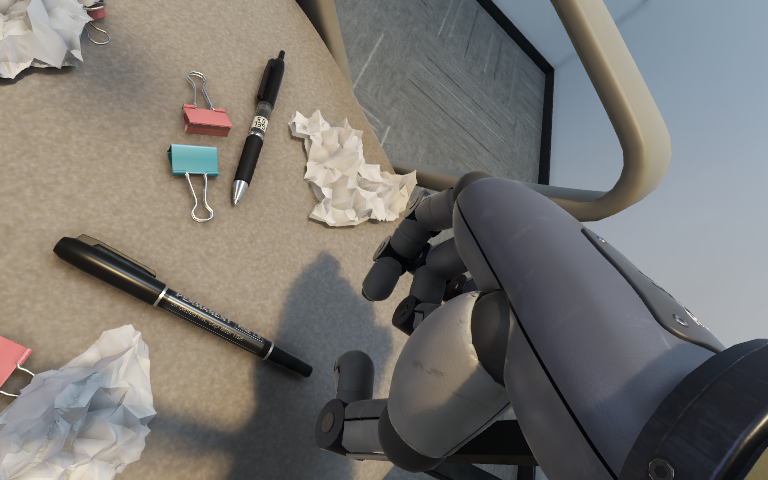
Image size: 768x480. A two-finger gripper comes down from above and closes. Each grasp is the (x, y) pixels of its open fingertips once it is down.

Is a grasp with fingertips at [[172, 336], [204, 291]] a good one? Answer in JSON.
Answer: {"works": true}

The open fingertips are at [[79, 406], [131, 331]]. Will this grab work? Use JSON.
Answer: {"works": false, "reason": "misses"}

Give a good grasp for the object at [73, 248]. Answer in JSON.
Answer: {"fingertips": [[178, 346], [212, 291]]}

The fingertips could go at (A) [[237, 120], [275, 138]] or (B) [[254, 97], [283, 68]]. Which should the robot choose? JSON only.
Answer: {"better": "A", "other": "too_narrow"}

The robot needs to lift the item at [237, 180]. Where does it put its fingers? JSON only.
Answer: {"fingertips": [[236, 110], [279, 133]]}

